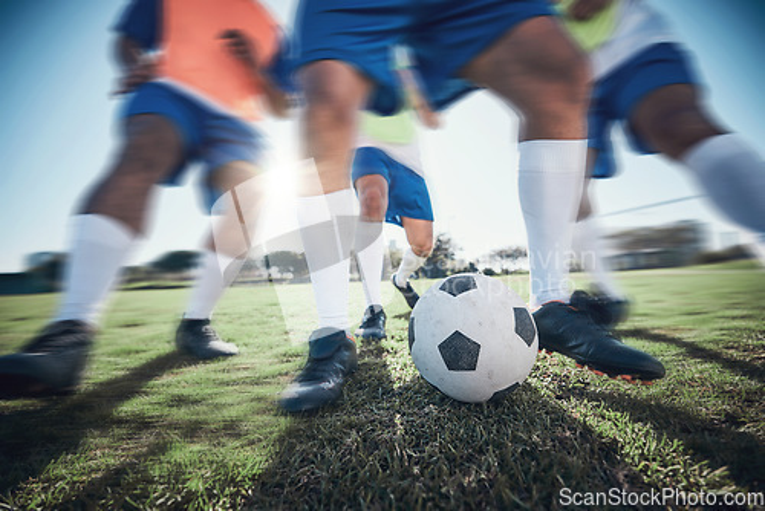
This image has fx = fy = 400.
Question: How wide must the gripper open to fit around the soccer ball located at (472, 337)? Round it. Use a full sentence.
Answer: For the soccer ball located at (472, 337), the width is 22 centimetres.

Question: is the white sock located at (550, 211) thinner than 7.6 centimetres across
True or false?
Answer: False

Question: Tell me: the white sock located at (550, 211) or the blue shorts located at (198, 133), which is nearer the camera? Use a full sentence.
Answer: Of the white sock located at (550, 211) and the blue shorts located at (198, 133), the lower depth value goes to the white sock.

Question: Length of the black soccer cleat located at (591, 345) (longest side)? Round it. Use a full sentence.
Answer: The longest side of the black soccer cleat located at (591, 345) is approximately 26 centimetres.

